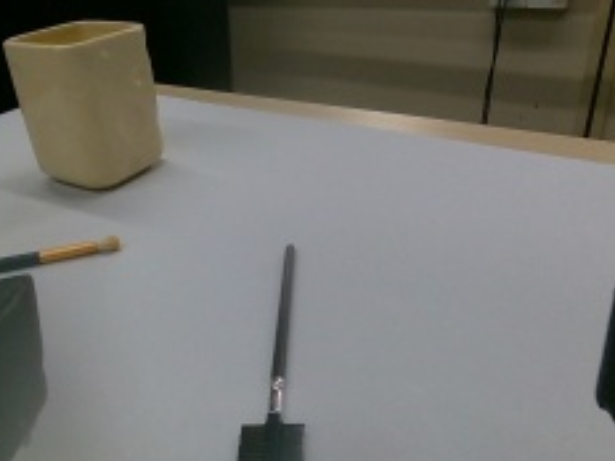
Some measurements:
Operator: Could you estimate how far the spot at pixel 83,327 is from the camera? Measure in cm. Leave out the unit.
Robot: 28.8
Operator: Compared with the spot at pixel 375,441, is the spot at pixel 226,369 farther from the camera? (yes/no)
Robot: yes
Operator: I'm trying to figure out if the spot at pixel 526,56 or the spot at pixel 565,374 is closer to the camera. Which?
Robot: spot at pixel 565,374
Operator: How far from the camera would you say the spot at pixel 502,380 is? Measure in cm. Leave out the unit.
Robot: 24.6
